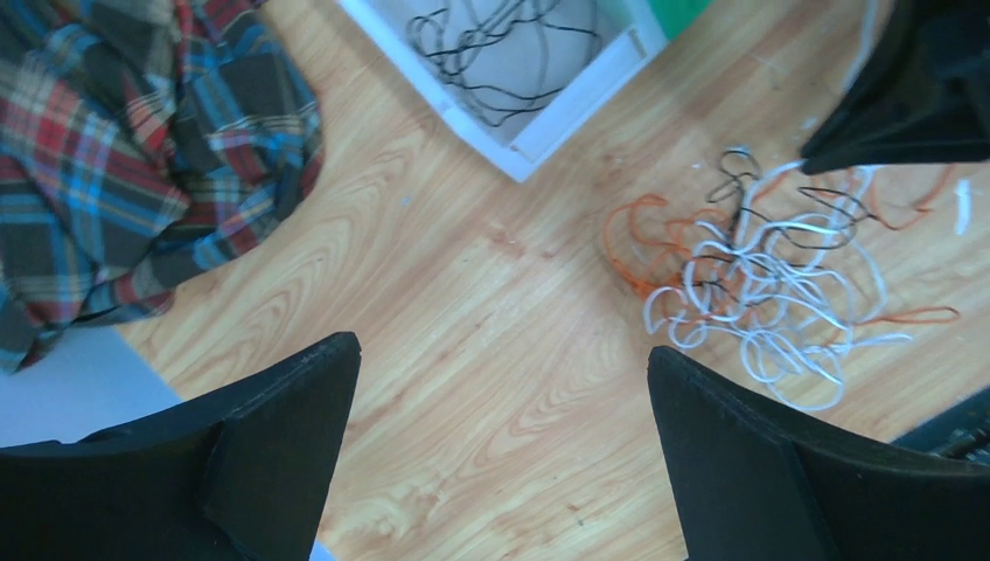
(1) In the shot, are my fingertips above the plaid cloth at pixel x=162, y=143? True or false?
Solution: False
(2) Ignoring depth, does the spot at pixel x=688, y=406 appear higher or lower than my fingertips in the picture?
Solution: Lower
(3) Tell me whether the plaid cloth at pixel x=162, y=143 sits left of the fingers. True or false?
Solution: True
